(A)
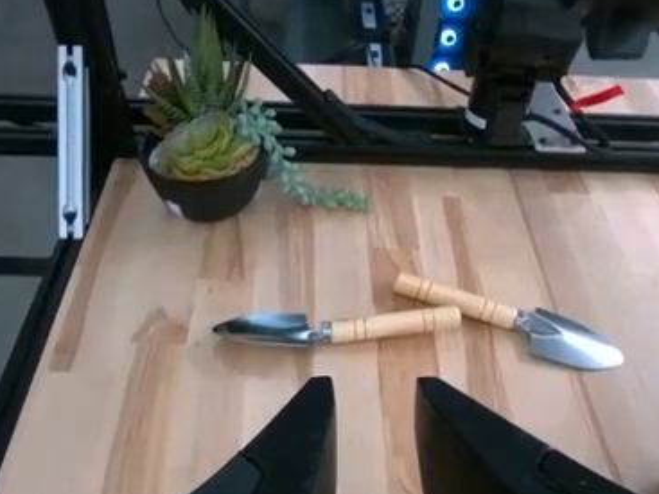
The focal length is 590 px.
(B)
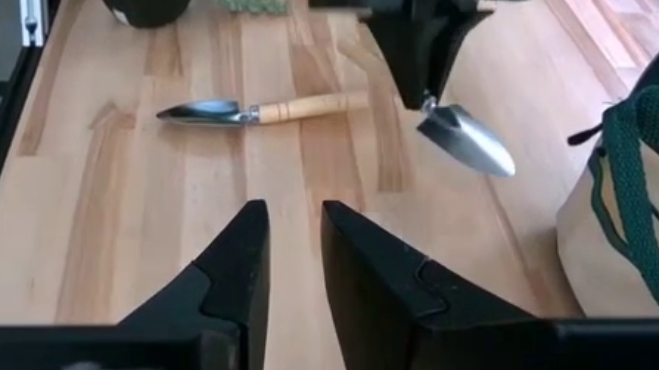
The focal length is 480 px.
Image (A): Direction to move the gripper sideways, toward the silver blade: right.
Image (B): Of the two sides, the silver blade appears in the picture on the left.
